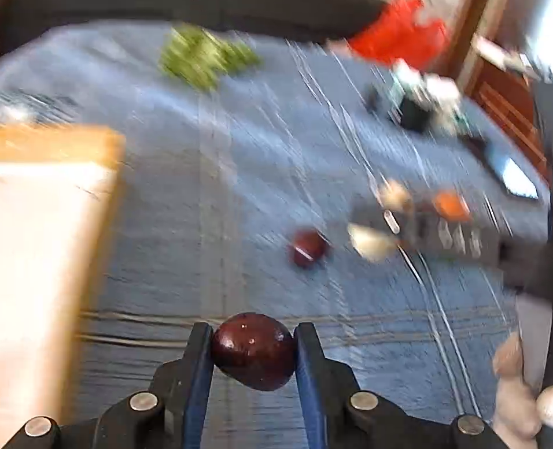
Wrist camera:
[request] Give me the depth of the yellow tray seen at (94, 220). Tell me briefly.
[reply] From the lens, the yellow tray seen at (94, 220) is about 18.1 cm away.
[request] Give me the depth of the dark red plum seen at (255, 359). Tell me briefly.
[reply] From the lens, the dark red plum seen at (255, 359) is about 10.7 cm away.
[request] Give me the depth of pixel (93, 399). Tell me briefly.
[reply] From the lens, pixel (93, 399) is about 14.5 cm away.
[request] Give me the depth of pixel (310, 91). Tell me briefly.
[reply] From the lens, pixel (310, 91) is about 48.6 cm away.
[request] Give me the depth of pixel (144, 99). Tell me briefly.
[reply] From the lens, pixel (144, 99) is about 36.8 cm away.
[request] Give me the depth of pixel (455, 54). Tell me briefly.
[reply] From the lens, pixel (455, 54) is about 141.9 cm away.
